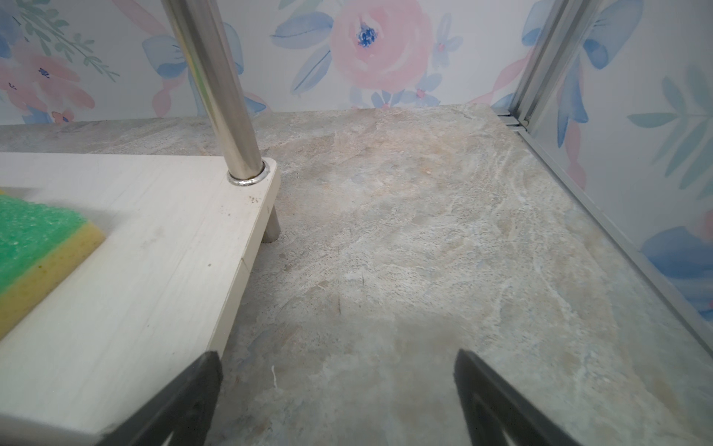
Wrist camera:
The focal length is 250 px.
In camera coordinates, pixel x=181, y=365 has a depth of 11 cm.
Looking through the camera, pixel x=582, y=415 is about 14 cm away.
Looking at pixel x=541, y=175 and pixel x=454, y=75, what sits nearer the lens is pixel x=541, y=175.
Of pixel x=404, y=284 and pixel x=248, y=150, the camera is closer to pixel x=248, y=150.
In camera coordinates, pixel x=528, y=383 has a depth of 15 cm.
